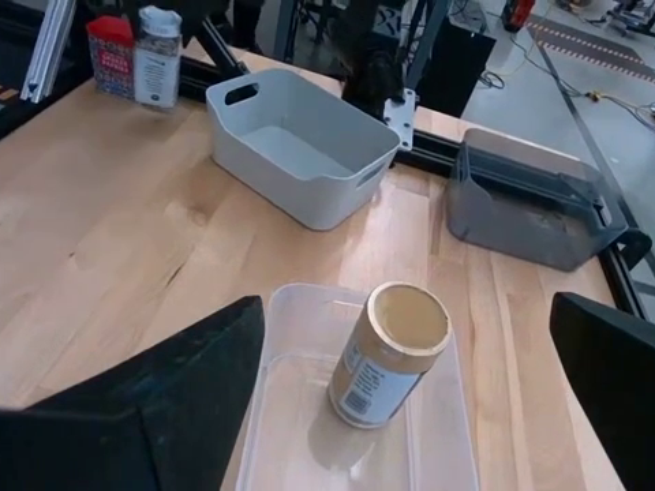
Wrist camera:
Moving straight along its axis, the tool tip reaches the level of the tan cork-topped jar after 135 mm.
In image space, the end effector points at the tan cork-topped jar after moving down.
